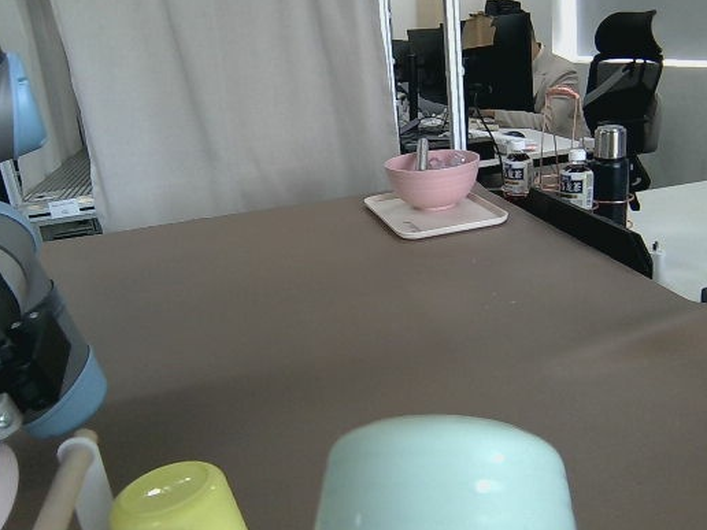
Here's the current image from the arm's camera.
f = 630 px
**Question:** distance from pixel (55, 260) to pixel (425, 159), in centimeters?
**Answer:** 75.6 cm.

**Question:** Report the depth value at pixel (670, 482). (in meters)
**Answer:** 0.505 m.

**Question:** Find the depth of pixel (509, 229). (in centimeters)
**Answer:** 113.3 cm.

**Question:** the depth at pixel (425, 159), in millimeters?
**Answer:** 1298 mm.

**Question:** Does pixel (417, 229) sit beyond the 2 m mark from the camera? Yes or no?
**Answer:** No.

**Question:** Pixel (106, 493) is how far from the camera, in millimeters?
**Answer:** 351 mm.

